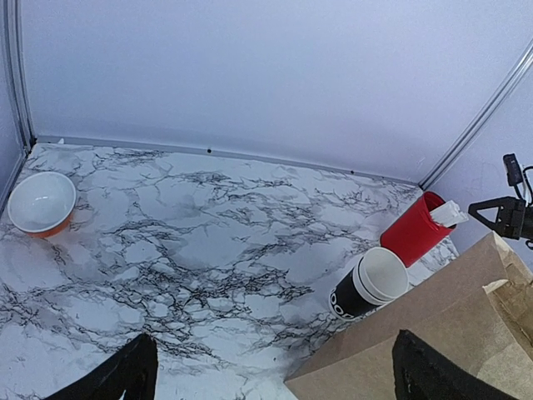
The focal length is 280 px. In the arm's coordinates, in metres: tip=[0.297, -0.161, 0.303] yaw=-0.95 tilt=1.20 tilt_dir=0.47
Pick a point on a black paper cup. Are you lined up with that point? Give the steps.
Black paper cup: at (355, 298)
Spot straight below the gripper: (191, 392)
Error right in the image ≈ 0.214 m
Error up in the image ≈ 0.138 m
Image right, in the arm's axes = (cos(yaw), sin(yaw)) = (cos(-0.95), sin(-0.95)) = (0.582, -0.813)
Image up, in the arm's axes = (-sin(yaw), cos(yaw)) = (0.813, 0.582)
Move = error right × image right + error up × image up = 0.214 × (0.582, -0.813) + 0.138 × (0.813, 0.582) = (0.237, -0.094) m
New position = tip + move = (0.297, -0.161) + (0.237, -0.094) = (0.534, -0.255) m
Distance to move = √(0.237² + (-0.094)²) = 0.255 m
Lined up (within 0.02 m)? 0.255 ≥ 0.02, so no
